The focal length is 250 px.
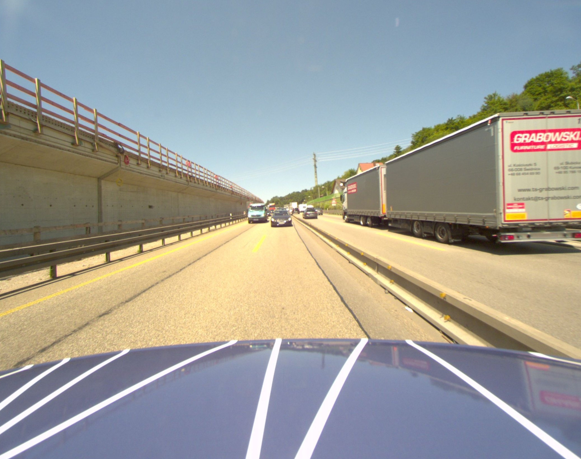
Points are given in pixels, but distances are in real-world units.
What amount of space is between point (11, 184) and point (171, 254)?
595 cm

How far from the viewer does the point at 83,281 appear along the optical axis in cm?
646

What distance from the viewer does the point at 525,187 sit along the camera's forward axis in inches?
255

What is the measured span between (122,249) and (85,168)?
18.2 feet

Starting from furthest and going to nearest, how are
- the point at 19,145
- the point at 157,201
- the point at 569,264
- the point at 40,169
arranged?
the point at 157,201, the point at 40,169, the point at 19,145, the point at 569,264

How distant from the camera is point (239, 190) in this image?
162 feet

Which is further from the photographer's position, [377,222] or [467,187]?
[377,222]

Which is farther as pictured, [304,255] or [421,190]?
[421,190]

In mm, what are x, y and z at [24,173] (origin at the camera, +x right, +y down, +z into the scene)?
(-10037, -2116, 8962)

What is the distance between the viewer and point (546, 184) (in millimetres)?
5991

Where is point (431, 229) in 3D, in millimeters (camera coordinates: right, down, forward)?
(5828, -21, 10904)

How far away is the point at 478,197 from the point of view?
26.5ft

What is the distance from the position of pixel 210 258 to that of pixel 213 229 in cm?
1446

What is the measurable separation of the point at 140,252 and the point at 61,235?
151 inches

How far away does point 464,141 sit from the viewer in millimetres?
8393

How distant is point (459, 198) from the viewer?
889 centimetres

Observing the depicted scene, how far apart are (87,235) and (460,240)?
52.7ft

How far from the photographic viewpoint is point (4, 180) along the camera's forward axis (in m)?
8.25

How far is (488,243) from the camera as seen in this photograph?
842cm

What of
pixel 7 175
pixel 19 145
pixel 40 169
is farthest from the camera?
pixel 40 169

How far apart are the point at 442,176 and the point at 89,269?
41.1 feet

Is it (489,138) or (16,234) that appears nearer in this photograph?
(489,138)

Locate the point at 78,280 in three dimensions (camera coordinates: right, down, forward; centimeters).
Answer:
(-559, 133, 651)
